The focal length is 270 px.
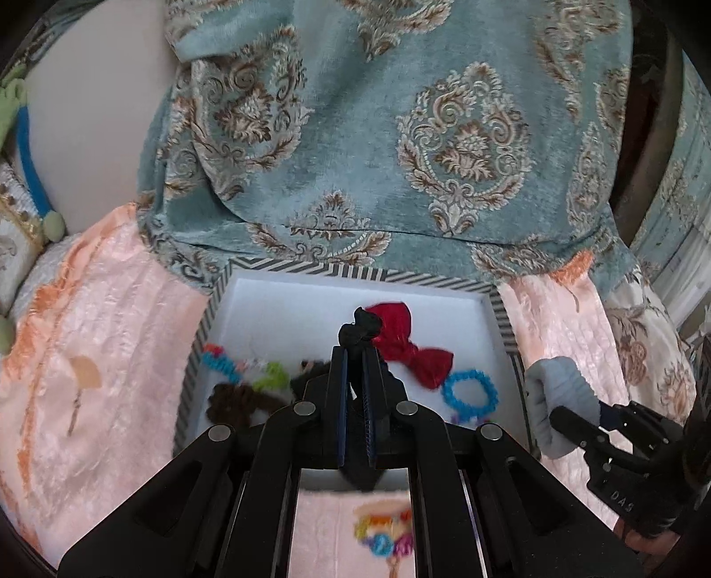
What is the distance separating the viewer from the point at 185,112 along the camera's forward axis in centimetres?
23.7

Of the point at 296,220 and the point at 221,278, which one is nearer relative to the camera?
the point at 221,278

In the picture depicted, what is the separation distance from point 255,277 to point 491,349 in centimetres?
29.5

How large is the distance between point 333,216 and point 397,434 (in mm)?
318

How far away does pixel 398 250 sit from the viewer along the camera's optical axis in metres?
0.361

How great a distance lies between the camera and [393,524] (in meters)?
0.168

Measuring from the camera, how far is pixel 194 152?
0.898ft

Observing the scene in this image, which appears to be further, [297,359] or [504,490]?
[297,359]

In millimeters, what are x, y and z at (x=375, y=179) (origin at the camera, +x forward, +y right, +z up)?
(335, 31, 145)

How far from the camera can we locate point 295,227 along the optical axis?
1.155ft

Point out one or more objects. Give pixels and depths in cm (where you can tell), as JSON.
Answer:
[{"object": "blue bead bracelet", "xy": [471, 391]}, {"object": "red bow", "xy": [409, 345], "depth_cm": 26.7}, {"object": "pink cloth", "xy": [102, 356]}, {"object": "multicoloured bead bracelet", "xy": [385, 531]}, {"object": "striped tray", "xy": [356, 274], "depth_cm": 30.9}]

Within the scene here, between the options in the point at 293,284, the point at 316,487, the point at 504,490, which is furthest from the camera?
the point at 293,284

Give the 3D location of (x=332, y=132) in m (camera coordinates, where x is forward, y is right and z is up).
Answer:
(0.300, -0.024, 0.198)

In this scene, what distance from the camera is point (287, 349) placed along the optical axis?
0.266 m

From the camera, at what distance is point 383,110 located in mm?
290

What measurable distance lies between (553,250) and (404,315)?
14.08 inches

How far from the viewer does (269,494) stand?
4.3cm

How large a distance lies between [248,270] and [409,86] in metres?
0.309
